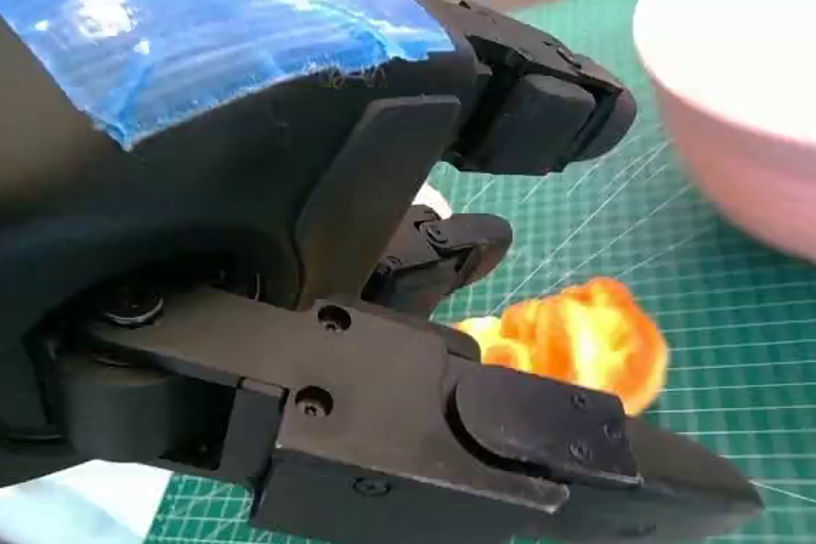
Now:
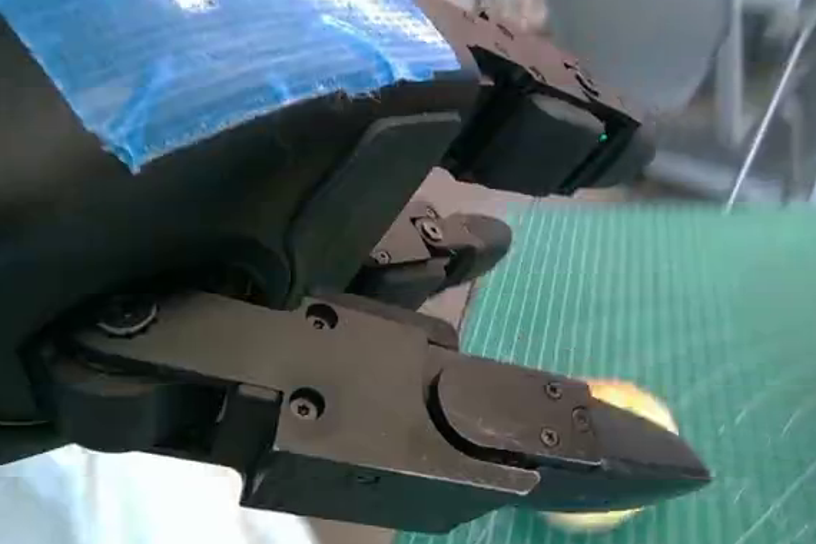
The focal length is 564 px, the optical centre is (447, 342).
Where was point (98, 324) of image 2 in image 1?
on the gripper
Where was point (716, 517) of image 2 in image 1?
[504, 272]
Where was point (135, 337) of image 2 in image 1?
on the gripper
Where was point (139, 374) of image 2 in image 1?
on the gripper
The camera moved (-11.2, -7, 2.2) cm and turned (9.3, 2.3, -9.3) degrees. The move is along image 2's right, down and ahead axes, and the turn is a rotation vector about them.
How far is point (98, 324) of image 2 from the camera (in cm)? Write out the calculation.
In image 1: it moves with the camera, so can't triangulate
Depth by eye ~ 5.8 cm
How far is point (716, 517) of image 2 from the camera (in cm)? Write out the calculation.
In image 1: (504, 272)
Lens distortion: small
With the camera's turn undone = (504, 272) rotated by (-9.3, -2.3, 9.3) degrees = (484, 372)
Parallax in x = 484 - 716 = -232 px
Pixels from centre = 484 - 447 = 37 px
Depth = (focal length * move right - pixels from centre * move ahead) / parallax = (564 * (-11.2) - 37 * 2.2) / (-232) = (-6316.8 - 81.4) / (-232) = -6398.2 / (-232) = 27.6 cm
